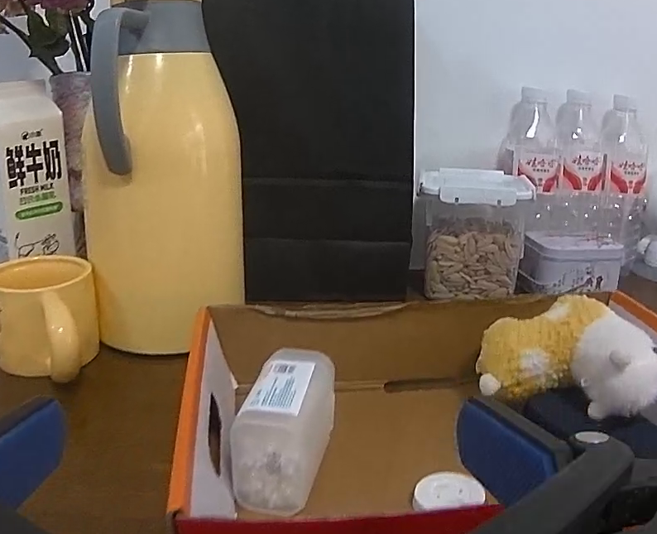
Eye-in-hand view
* **the black paper bag located at (325,144) behind the yellow thermos located at (160,194) (depth) (mm):** 138
* **point (520,261) behind the yellow mug located at (40,314) (depth) (mm):** 196
* **the milk carton located at (23,181) behind the orange-edged cardboard box located at (189,425) (depth) (mm):** 254
* **the seed jar located at (474,243) behind the yellow-and-white plush toy located at (582,355) (depth) (mm):** 242
* **point (525,132) behind point (122,298) (depth) (mm):** 213
* **point (515,233) vs point (436,148) farther:** point (436,148)
* **point (575,302) distance from viewpoint (mm):** 408
